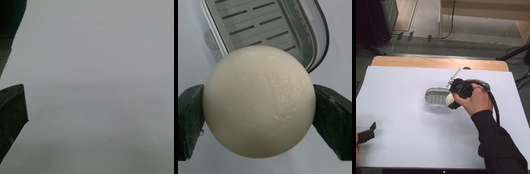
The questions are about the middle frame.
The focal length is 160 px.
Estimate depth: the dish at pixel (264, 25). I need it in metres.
Looks like 0.153 metres.
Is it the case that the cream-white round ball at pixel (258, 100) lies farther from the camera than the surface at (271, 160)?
no
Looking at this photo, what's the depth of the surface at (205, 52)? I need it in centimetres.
About 17.6 centimetres from the camera.
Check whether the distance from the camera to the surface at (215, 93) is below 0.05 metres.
no
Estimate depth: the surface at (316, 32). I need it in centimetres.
15.1 centimetres.
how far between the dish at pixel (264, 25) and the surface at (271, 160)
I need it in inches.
5.7 inches
